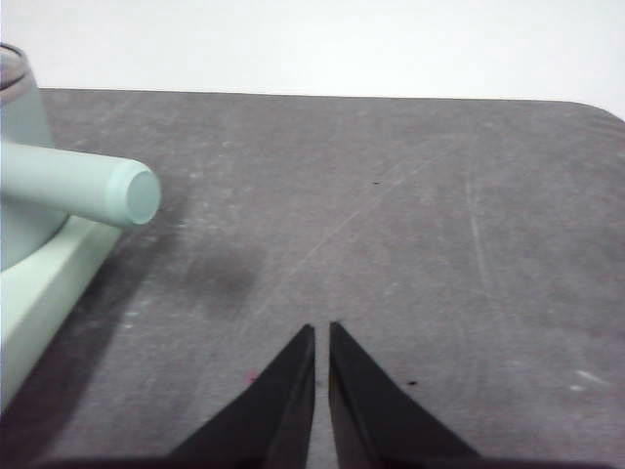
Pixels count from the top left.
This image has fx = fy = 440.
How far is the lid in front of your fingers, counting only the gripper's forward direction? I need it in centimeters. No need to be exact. 15
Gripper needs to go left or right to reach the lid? left
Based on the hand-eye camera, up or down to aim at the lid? up
